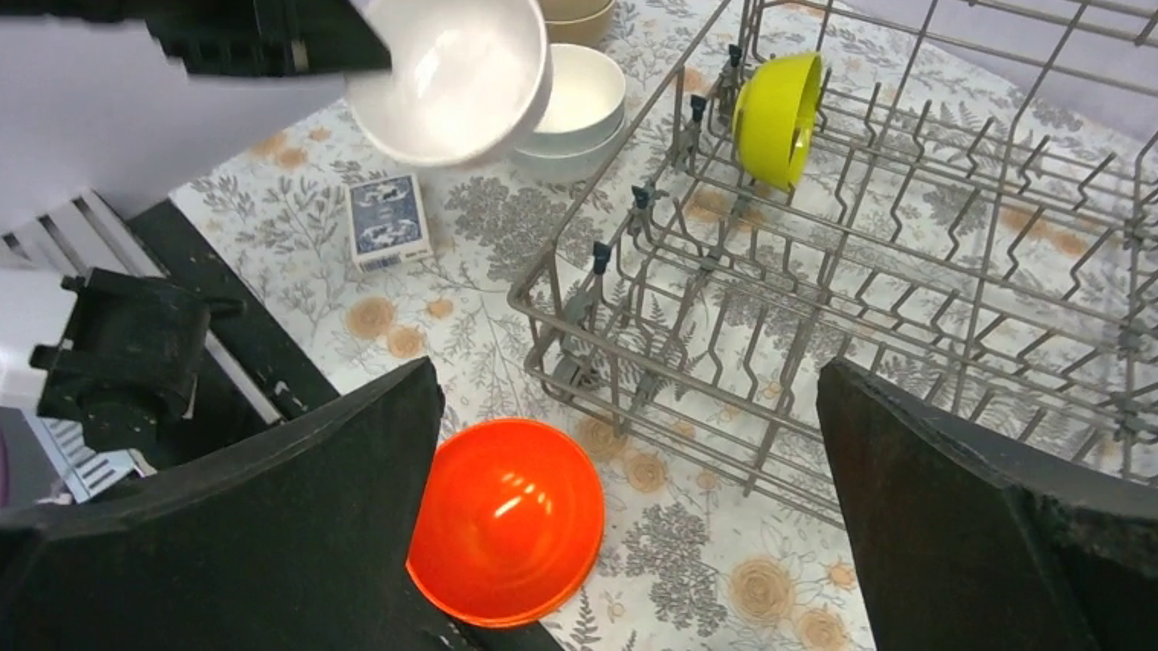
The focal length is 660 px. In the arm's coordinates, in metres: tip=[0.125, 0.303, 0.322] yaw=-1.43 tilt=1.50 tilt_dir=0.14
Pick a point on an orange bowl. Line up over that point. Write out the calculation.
Orange bowl: pixel (508, 528)
Going straight down, the gripper lands at: (649, 623)
Offset right in the image ≈ -0.082 m
Offset up in the image ≈ 0.044 m
Image right, in the arm's axes = (cos(yaw), sin(yaw)) = (cos(-1.43), sin(-1.43)) = (0.140, -0.990)
Image up, in the arm's axes = (-sin(yaw), cos(yaw)) = (0.990, 0.140)
Move = offset right · image right + offset up · image up = -0.082 · (0.140, -0.990) + 0.044 · (0.990, 0.140) = (0.032, 0.087) m
Goal = tip + move = (0.125, 0.303) + (0.032, 0.087) = (0.157, 0.390) m
Length of the move = √(0.032² + 0.087²) = 0.093 m
Lined up before the move (within 0.02 m)? 0.093 ≥ 0.02, so no
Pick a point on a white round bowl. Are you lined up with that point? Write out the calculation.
White round bowl: pixel (554, 169)
Going straight down, the gripper lands at: (649, 623)
Offset right in the image ≈ -0.074 m
Offset up in the image ≈ 0.348 m
Image right, in the arm's axes = (cos(yaw), sin(yaw)) = (cos(-1.43), sin(-1.43)) = (0.140, -0.990)
Image up, in the arm's axes = (-sin(yaw), cos(yaw)) = (0.990, 0.140)
Move = offset right · image right + offset up · image up = -0.074 · (0.140, -0.990) + 0.348 · (0.990, 0.140) = (0.334, 0.122) m
Goal = tip + move = (0.125, 0.303) + (0.334, 0.122) = (0.459, 0.425) m
Length of the move = √(0.334² + 0.122²) = 0.356 m
Lined up (within 0.02 m)? 0.356 ≥ 0.02, so no
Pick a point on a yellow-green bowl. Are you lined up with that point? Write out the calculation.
Yellow-green bowl: pixel (778, 98)
Going straight down, the gripper lands at: (649, 623)
Offset right in the image ≈ 0.104 m
Offset up in the image ≈ 0.327 m
Image right, in the arm's axes = (cos(yaw), sin(yaw)) = (cos(-1.43), sin(-1.43)) = (0.140, -0.990)
Image up, in the arm's axes = (-sin(yaw), cos(yaw)) = (0.990, 0.140)
Move = offset right · image right + offset up · image up = 0.104 · (0.140, -0.990) + 0.327 · (0.990, 0.140) = (0.338, -0.057) m
Goal = tip + move = (0.125, 0.303) + (0.338, -0.057) = (0.463, 0.246) m
Length of the move = √(0.338² + (-0.057)²) = 0.343 m
Lined up (within 0.02 m)? 0.343 ≥ 0.02, so no
